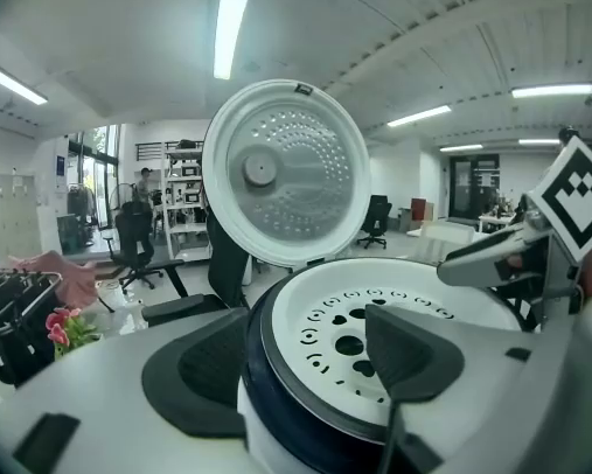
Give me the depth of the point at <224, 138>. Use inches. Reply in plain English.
The point at <224, 138> is at a depth of 6.8 inches.
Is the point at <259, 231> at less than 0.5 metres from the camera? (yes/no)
yes
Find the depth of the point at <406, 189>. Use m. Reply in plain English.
The point at <406, 189> sits 4.390 metres from the camera.
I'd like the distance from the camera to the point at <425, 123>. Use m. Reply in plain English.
The z-distance from the camera to the point at <425, 123> is 3.114 metres.
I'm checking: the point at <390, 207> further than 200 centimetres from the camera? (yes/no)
yes
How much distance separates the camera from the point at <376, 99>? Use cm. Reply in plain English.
The distance from the camera to the point at <376, 99> is 250.9 centimetres.
